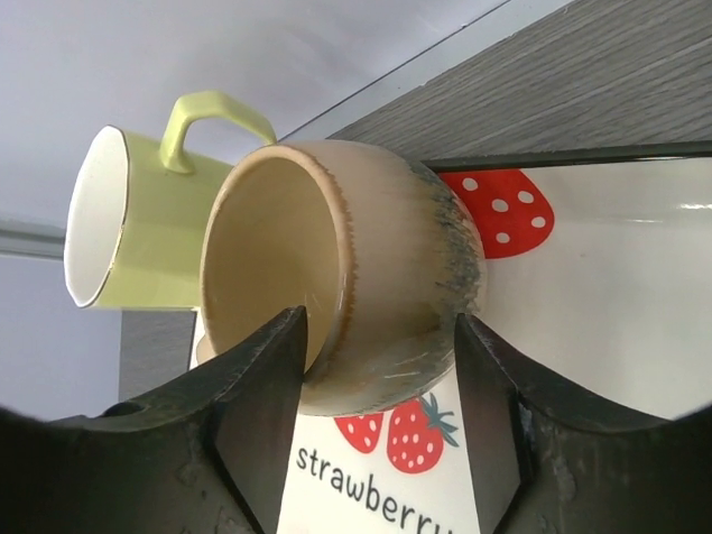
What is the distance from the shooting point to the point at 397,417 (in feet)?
0.753

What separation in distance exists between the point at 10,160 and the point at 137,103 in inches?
6.12

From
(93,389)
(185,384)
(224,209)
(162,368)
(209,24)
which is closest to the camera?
(185,384)

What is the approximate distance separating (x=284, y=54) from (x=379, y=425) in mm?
208

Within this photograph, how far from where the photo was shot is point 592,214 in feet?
0.559

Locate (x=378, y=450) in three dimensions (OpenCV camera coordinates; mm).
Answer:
(11, 90, 236)

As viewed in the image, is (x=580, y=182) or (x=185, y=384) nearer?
(x=185, y=384)

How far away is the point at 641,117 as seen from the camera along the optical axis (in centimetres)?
16.8

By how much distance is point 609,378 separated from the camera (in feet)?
0.528

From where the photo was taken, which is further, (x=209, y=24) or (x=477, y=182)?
(x=209, y=24)

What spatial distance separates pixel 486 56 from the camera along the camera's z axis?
0.727ft

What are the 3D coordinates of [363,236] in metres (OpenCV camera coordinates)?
(0.002, -0.009, 0.138)

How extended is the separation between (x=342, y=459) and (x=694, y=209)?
197mm

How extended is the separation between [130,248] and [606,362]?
186mm

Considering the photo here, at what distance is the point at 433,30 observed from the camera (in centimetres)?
25.1

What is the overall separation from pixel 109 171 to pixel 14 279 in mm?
387

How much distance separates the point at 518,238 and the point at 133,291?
164 mm

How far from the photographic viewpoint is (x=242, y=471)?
81 mm

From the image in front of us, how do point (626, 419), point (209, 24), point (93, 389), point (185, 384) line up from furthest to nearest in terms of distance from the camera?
1. point (93, 389)
2. point (209, 24)
3. point (185, 384)
4. point (626, 419)

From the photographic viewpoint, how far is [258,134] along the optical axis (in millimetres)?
219

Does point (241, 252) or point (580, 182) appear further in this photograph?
point (241, 252)

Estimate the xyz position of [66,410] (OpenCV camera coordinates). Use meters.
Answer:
(-0.310, 0.154, 0.536)

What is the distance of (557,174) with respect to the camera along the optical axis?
175 millimetres
